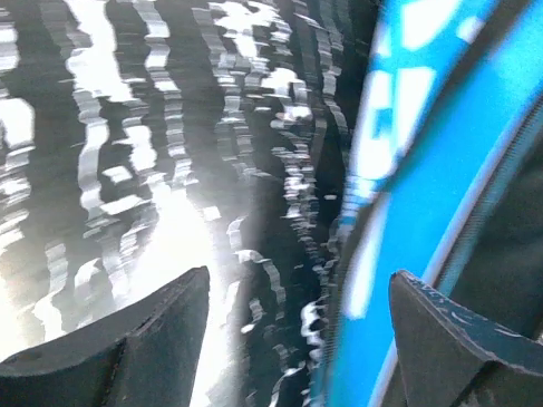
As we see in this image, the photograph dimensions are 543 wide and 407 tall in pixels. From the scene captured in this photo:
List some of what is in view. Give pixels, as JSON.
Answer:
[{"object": "cover", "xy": [436, 138]}]

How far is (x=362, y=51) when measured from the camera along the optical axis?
370 millimetres

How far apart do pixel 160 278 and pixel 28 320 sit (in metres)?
0.083

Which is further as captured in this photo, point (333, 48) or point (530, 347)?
point (333, 48)

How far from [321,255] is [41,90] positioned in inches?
9.11

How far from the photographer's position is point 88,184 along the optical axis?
0.949ft

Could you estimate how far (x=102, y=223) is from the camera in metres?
0.294

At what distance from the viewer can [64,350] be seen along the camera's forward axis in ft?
0.255

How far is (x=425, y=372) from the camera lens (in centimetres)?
10.1

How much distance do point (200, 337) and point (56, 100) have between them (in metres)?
0.209

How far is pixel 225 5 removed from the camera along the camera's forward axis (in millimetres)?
320

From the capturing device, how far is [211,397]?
33.1 centimetres

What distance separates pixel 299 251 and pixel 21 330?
19.9cm

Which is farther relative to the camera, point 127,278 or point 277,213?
point 277,213

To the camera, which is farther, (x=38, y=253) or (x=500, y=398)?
(x=38, y=253)

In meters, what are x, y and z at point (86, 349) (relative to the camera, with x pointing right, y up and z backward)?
(-0.033, -0.026, -0.078)

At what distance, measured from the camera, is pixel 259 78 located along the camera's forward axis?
333 millimetres

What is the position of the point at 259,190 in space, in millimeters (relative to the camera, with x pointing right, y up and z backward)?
(-9, 10, -338)
